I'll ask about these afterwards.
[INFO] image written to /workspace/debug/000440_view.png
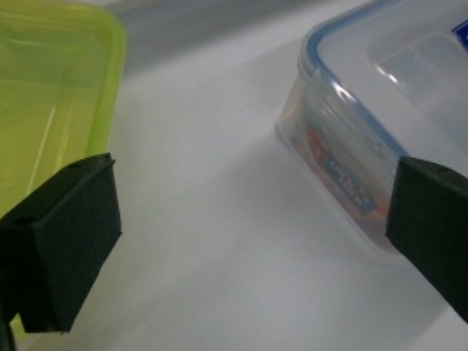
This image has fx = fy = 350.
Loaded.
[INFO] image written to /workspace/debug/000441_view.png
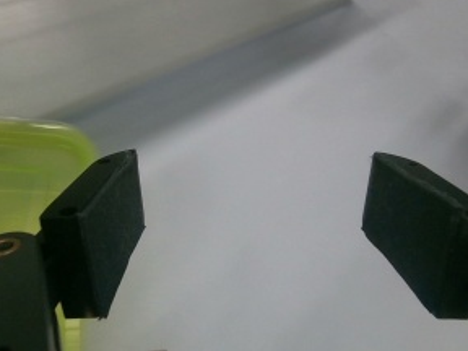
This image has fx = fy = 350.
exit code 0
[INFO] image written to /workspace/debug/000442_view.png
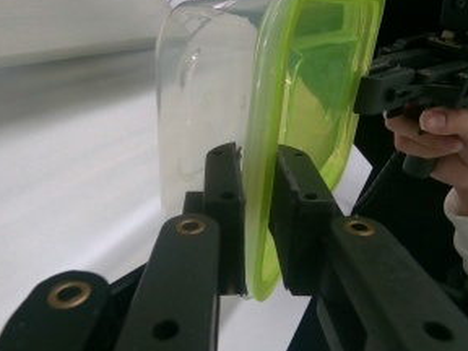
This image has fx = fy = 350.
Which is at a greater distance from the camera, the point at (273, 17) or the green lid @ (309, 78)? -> The green lid @ (309, 78) is deeper.
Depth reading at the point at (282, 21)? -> It's 0.097 m away.
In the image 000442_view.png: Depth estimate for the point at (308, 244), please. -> Somewhere near 0.086 m.
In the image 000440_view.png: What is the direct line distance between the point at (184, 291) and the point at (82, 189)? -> The distance is about 0.100 m.
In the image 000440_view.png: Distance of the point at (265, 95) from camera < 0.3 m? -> yes
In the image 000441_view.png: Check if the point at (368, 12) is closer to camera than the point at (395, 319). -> no
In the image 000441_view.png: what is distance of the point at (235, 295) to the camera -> About 0.211 m.
